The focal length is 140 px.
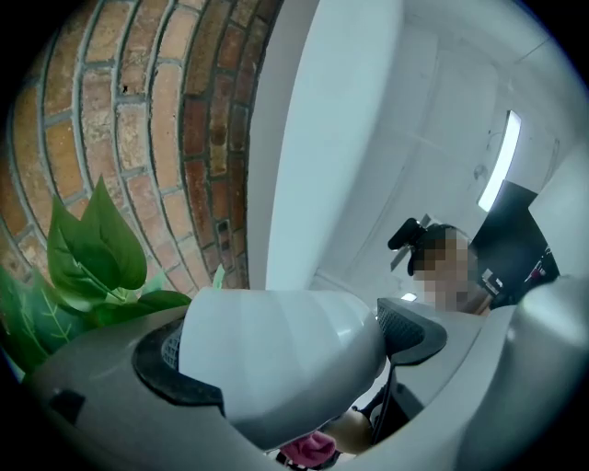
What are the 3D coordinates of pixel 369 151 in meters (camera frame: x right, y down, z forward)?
(0.891, -1.050, 1.486)

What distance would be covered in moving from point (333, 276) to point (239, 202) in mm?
2367

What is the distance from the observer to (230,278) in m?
0.559

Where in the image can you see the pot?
[276, 354]

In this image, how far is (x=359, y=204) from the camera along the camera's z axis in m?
1.855

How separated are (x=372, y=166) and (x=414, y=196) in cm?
69.9

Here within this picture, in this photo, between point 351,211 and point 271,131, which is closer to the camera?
point 271,131

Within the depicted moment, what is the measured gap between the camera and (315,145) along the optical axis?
37.0 cm

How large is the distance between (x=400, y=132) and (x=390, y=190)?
2.413 ft

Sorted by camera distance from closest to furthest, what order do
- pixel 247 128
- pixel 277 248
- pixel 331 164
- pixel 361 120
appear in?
pixel 247 128 → pixel 277 248 → pixel 331 164 → pixel 361 120

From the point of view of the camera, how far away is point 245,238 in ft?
1.746

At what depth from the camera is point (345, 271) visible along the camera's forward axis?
2.455 m

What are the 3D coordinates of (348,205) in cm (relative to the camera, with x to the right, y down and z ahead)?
(72.6, -42.7, 194.0)

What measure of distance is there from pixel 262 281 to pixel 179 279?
305mm

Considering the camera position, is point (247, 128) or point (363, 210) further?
point (363, 210)

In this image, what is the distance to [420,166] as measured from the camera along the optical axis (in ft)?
4.321

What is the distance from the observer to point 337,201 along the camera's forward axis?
1.093m

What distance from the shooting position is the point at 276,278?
630 millimetres
